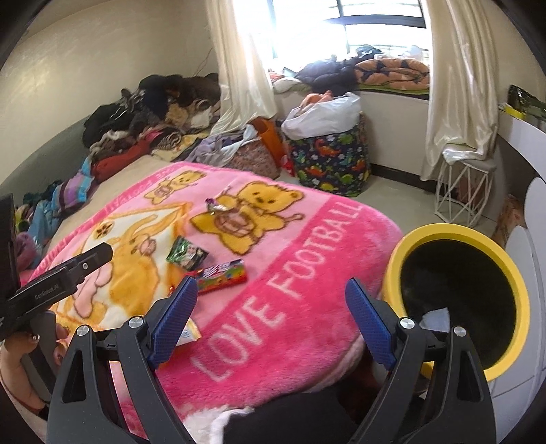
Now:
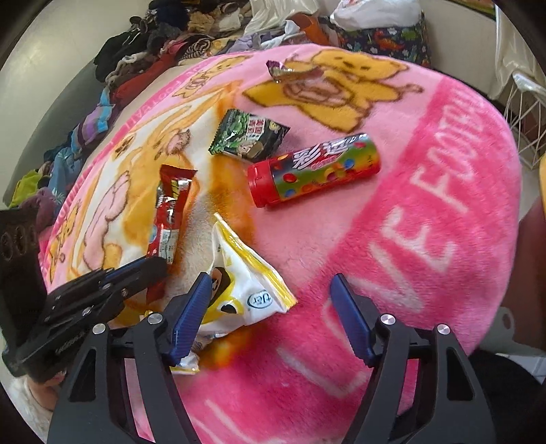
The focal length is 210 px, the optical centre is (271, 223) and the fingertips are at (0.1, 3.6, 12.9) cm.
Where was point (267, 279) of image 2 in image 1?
[189, 325]
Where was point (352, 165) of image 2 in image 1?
[230, 276]
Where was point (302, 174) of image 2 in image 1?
[207, 280]
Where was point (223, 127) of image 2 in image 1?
[175, 246]
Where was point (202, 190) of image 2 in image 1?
[161, 281]
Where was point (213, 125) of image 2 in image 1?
[170, 241]
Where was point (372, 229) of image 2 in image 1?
[237, 306]
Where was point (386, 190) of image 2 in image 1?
[250, 288]
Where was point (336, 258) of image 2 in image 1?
[218, 317]
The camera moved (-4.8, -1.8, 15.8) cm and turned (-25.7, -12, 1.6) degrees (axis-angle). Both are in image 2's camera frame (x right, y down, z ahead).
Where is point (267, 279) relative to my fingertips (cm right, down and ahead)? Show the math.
Same point in image 1: (189, 325)
Lens distortion: too large to triangulate
Estimated depth ~ 10.9 cm
Right of the camera = (x - centre x) * depth / focal length = (267 - 271) * 10.9 / 210 = -0.2 cm
Down from the camera = (y - centre y) * depth / focal length = (279 - 223) * 10.9 / 210 = 2.9 cm
From the fingertips = (right, down, depth) - fingertips = (-0.2, 2.9, 10.9) - (0.1, 3.6, 12.9) = (-0.3, -0.7, -2.0) cm
Would the fingertips close on that exact spot? maybe
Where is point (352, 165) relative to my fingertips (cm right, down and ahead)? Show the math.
Same point in image 1: (230, 276)
Lens distortion: too large to triangulate
Estimated depth ~ 12.6 cm
Right of the camera ~ 5.3 cm
Down from the camera ~ -3.8 cm
From the fingertips = (right, down, depth) - fingertips = (5.3, -3.8, 12.6) - (0.1, 3.6, 12.9) = (5.2, -7.4, -0.3) cm
Would the fingertips close on that exact spot? no
